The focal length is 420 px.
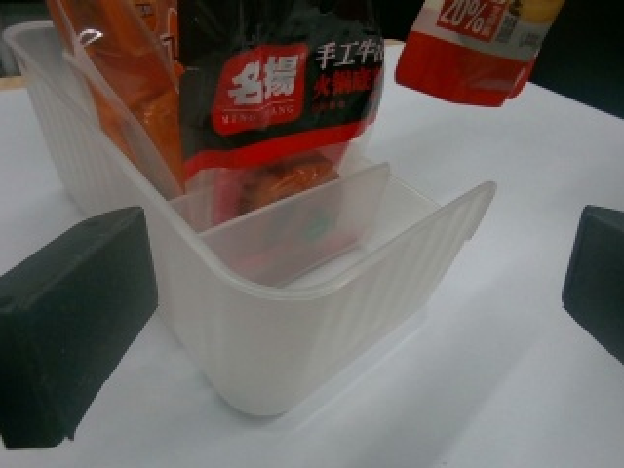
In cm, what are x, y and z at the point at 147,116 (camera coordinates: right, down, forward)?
(-7.0, -5.0, 18.3)

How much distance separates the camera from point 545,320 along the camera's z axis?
243mm

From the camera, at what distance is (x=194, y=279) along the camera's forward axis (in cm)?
13.3

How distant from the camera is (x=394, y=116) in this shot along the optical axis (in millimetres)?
440

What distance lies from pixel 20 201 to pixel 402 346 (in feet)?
0.789

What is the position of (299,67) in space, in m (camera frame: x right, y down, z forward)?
(-0.005, -0.064, 0.163)

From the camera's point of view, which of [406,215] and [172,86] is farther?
[406,215]

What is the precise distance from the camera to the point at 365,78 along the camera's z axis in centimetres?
18.5

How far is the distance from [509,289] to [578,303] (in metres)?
0.199

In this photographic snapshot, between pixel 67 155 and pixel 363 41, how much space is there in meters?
0.159

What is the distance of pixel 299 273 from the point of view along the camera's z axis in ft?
0.786

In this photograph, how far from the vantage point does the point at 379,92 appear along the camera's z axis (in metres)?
0.199

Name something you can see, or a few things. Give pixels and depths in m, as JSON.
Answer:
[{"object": "dark-labelled red packet", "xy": [283, 98], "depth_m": 0.166}]

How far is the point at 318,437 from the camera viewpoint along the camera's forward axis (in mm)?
174

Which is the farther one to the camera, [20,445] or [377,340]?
[377,340]

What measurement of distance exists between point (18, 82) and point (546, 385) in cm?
50.1

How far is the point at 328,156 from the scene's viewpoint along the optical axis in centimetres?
20.1

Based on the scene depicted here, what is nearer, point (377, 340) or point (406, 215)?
point (377, 340)
